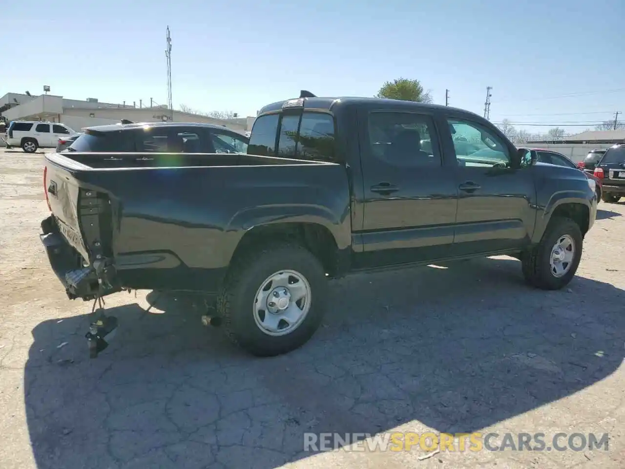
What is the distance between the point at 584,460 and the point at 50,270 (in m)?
5.69

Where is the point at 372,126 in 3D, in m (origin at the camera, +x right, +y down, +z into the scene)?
(0.53, -0.95, 4.23)

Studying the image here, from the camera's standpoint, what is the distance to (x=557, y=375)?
3.61 metres

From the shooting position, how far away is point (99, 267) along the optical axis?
2.91m

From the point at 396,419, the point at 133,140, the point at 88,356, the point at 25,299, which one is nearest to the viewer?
the point at 396,419

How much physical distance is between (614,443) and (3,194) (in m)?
13.4

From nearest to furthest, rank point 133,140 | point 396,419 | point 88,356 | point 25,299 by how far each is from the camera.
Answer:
point 396,419
point 88,356
point 25,299
point 133,140

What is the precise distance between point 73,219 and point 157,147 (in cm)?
497

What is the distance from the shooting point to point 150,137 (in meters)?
7.77

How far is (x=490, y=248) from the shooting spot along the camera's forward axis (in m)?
5.10

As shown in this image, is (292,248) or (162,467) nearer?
(162,467)

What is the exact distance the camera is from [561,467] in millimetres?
2615

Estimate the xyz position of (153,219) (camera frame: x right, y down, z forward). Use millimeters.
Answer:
(-1022, -95, 3059)

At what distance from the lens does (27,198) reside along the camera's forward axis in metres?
11.4

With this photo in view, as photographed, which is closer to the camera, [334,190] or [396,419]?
[396,419]

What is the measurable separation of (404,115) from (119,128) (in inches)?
212

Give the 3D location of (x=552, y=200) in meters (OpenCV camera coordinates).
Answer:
(2.74, -0.39, 5.44)

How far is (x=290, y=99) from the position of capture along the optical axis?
476 centimetres

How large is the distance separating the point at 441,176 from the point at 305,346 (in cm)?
203

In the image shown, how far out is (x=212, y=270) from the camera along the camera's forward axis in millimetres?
3344

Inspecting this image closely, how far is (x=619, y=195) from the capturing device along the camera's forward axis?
47.7 ft

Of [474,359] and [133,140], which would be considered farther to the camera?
[133,140]

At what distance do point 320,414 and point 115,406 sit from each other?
1297 millimetres
